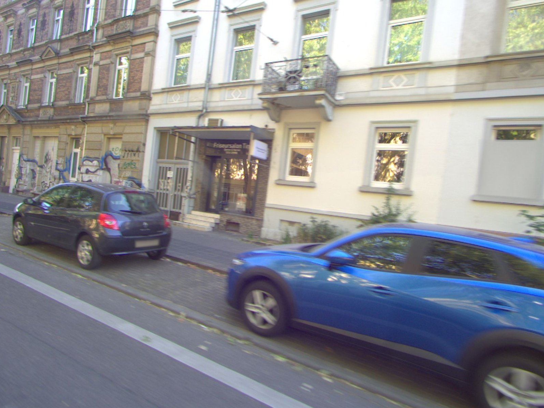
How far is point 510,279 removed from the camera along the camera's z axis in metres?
2.85

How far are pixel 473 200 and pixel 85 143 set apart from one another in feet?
56.9

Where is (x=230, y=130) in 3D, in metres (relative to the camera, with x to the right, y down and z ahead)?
(-1.33, -2.27, 10.84)

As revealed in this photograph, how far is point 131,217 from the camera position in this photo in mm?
6216

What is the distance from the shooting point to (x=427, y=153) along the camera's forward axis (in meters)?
9.07

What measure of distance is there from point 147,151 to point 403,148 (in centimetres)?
1058

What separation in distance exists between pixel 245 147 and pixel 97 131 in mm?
9103

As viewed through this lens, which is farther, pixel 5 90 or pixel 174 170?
pixel 5 90

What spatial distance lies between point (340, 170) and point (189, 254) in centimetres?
517

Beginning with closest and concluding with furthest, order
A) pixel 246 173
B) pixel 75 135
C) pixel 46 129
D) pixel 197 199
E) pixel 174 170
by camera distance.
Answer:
1. pixel 197 199
2. pixel 174 170
3. pixel 246 173
4. pixel 75 135
5. pixel 46 129

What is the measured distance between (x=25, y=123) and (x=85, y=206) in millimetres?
19129

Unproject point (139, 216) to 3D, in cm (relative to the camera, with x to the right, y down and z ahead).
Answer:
(-251, 23, 637)

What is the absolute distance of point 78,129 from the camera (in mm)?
17931

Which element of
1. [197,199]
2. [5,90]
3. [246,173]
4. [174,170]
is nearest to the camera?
[197,199]

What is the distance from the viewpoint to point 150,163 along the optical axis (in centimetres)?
1470

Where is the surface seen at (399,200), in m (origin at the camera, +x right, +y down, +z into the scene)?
(3.56, -0.09, 9.36)

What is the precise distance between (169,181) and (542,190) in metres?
12.6

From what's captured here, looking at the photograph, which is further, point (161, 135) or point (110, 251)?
point (161, 135)

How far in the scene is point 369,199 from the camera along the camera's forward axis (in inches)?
386

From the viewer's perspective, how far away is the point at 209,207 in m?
13.4

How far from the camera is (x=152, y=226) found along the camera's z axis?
6597 millimetres

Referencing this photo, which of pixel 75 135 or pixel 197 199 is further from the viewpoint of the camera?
pixel 75 135

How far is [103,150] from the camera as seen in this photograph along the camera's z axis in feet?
54.4
